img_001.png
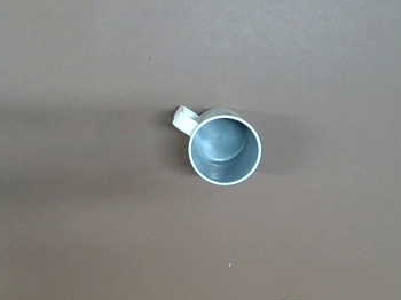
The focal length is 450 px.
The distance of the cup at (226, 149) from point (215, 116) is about 10.1cm.
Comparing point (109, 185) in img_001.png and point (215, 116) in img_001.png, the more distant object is point (109, 185) in img_001.png.
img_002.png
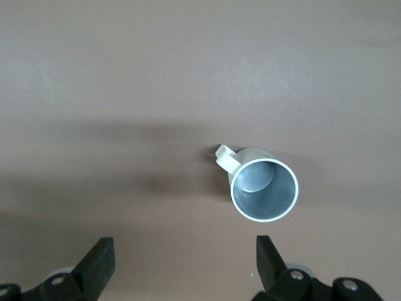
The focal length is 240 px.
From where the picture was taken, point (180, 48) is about 35.4cm away.
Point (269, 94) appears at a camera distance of 36.2cm.
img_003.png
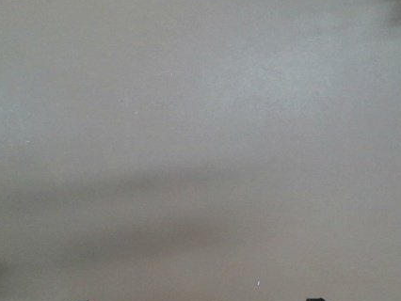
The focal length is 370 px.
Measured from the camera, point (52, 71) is 58.3cm away.
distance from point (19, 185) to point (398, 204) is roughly 61.3cm
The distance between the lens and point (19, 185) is 60.4cm.
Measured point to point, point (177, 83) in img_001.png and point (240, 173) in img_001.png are 14.7cm apart.
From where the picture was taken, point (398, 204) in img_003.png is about 56.0cm away.
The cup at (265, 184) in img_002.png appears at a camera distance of 37.8cm.
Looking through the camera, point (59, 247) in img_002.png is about 42.6cm away.
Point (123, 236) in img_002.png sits 41.7cm from the camera.
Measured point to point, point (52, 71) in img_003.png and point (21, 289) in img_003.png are 36.7cm apart.
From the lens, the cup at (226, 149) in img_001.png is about 59.0cm away.
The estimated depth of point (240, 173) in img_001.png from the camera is 53.2cm.
